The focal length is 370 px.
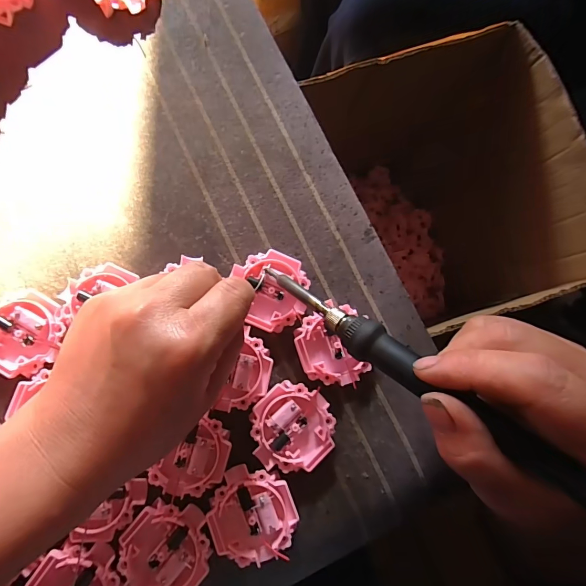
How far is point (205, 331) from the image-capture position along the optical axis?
0.157 metres

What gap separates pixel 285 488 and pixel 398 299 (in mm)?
148

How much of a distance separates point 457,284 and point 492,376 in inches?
29.37

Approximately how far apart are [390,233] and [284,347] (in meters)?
0.654

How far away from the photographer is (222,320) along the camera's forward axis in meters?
0.165

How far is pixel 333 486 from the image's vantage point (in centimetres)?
24.5

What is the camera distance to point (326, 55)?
2.118 ft

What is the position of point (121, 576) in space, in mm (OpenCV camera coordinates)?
(-101, 166, 206)

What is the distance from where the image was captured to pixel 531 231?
2.115 feet

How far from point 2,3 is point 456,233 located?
2.627ft

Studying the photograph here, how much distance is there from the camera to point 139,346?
0.483 feet

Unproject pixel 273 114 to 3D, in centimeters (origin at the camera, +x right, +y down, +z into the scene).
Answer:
(-1.6, -13.8, 28.4)

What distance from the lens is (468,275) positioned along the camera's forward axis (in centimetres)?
81.3

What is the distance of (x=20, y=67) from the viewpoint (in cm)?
25.8

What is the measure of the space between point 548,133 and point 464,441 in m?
0.586

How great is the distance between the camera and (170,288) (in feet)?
0.541

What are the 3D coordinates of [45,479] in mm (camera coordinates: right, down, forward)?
(-104, 78, 144)

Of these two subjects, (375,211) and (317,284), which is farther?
(375,211)

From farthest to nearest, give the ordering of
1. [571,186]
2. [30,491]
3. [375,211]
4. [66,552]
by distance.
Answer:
1. [375,211]
2. [571,186]
3. [66,552]
4. [30,491]

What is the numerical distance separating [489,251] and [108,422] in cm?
75.9

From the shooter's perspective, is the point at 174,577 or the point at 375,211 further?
the point at 375,211

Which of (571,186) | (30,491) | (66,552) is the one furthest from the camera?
(571,186)

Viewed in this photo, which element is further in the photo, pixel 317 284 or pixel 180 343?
pixel 317 284
